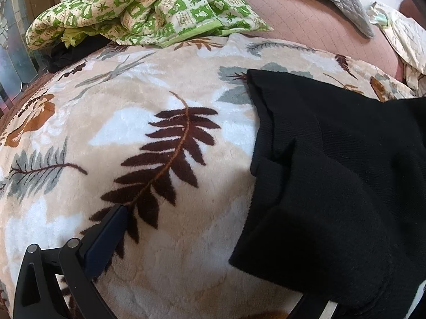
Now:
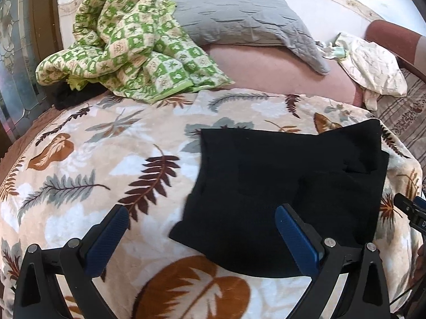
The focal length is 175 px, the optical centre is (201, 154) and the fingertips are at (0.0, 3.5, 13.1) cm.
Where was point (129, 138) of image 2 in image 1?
[128, 81]
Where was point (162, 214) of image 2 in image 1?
[189, 226]
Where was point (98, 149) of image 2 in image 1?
[77, 104]
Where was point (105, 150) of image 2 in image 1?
[86, 103]
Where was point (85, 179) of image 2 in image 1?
[56, 154]
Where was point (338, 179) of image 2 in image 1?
out of view
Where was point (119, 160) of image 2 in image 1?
[106, 118]
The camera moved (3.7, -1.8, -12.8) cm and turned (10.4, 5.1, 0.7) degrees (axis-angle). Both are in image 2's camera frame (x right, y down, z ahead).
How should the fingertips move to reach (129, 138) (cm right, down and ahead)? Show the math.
Match in image 1: (128, 81)
Lens distortion: too large to triangulate
Depth by eye: about 29.5 cm
Right of the camera: about -13.0 cm
Down from the camera: about -2.8 cm
From the fingertips = (right, down, depth) - fingertips = (-13.0, -2.8, 29.5) - (0.0, 3.5, 13.1) = (-13.0, -6.3, 16.4) cm
Between the fingers? no
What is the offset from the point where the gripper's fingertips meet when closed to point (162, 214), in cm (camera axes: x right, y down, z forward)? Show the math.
Match in image 1: (189, 226)
Lens distortion: small
Without the rotation = (189, 226) rotated by (-10.4, -5.1, -0.7) degrees = (172, 268)
Shift in y = 268 - 214 = 54 px
Pixels from centre = 268 - 154 = 114 px
Depth = (focal length * move down - pixels from centre * move ahead) / shift = (175 * (-1.8) - 114 * (-12.8)) / 54 = (-315 - (-1459.2)) / 54 = 1144.2 / 54 = 21.2 cm
Right of the camera: about -5.1 cm
Down from the camera: about 7.7 cm
From the fingertips = (right, down, depth) - fingertips = (-5.1, 7.7, 21.2) - (0.0, 3.5, 13.1) = (-5.1, 4.2, 8.1) cm
Between the fingers? no
